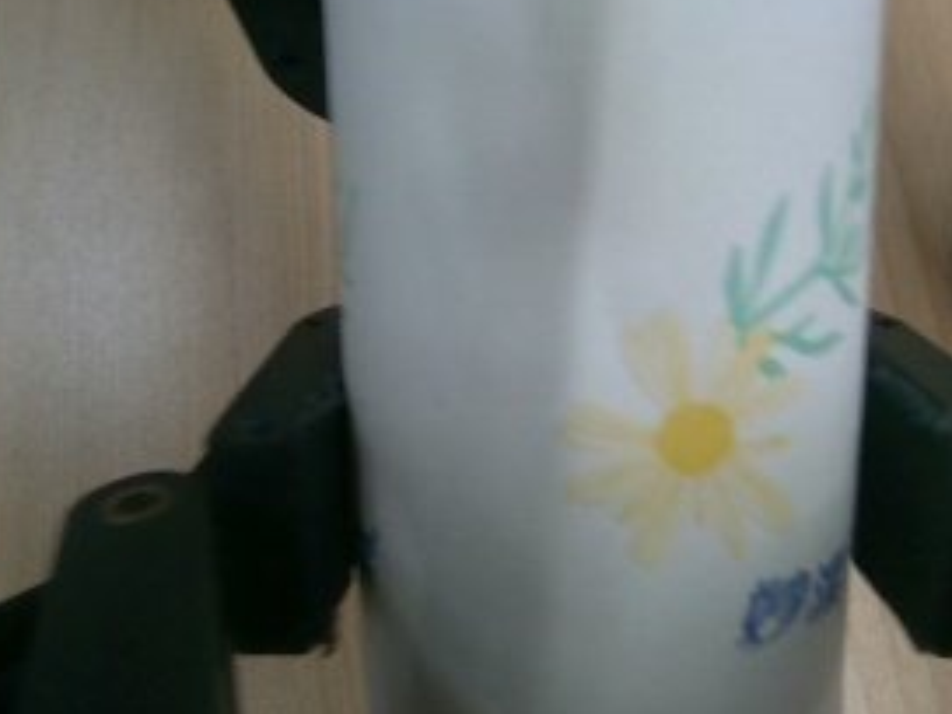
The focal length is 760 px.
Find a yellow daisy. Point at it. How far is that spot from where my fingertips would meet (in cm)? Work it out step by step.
Where the fingertips would meet: at (583, 351), depth ≈ 11.2 cm
Yellow daisy: at (684, 453), depth ≈ 6.3 cm
Forward = object depth - fingertip depth = 6.3 - 11.2 = -4.9 cm
Right of the fingertips ≈ 0.4 cm
Down from the fingertips ≈ 0.6 cm
Total distance = √(forward² + right² + down²) = √((-4.9)² + 0.4² + 0.6²) = 5.0 cm
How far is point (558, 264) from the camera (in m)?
0.060
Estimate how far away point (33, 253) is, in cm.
17.9
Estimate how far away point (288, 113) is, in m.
0.191
